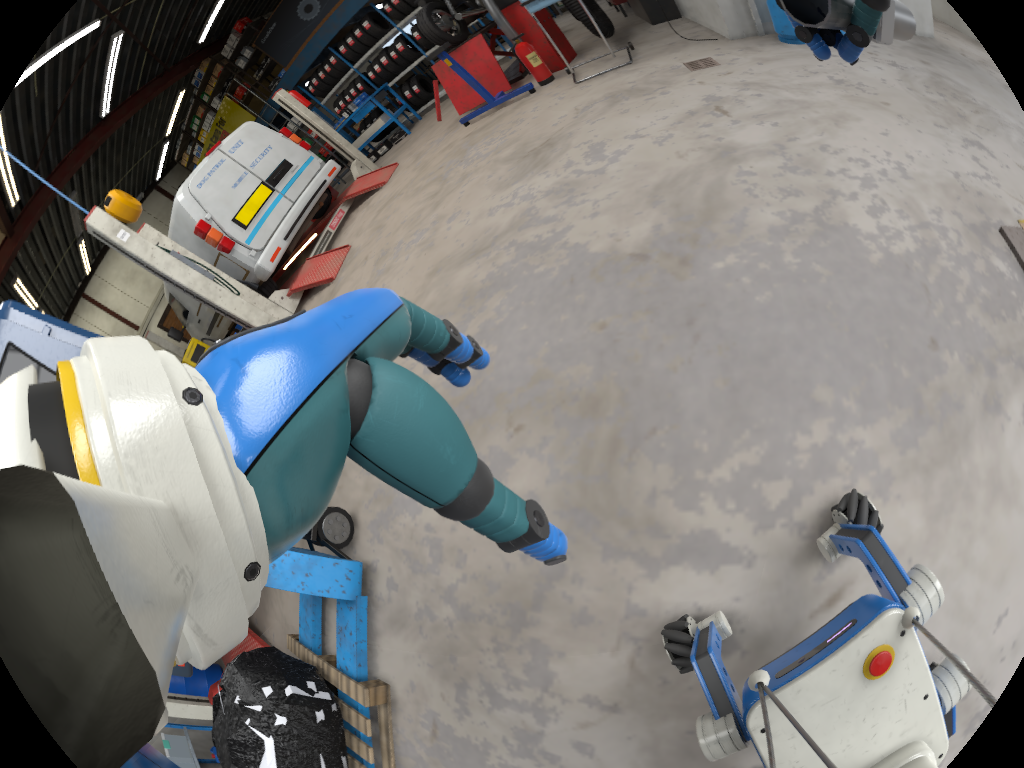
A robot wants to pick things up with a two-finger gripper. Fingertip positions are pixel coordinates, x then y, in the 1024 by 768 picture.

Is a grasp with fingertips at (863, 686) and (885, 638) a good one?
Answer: Yes

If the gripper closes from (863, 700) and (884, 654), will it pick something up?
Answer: No

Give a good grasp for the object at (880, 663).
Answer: [[868, 692], [891, 633]]

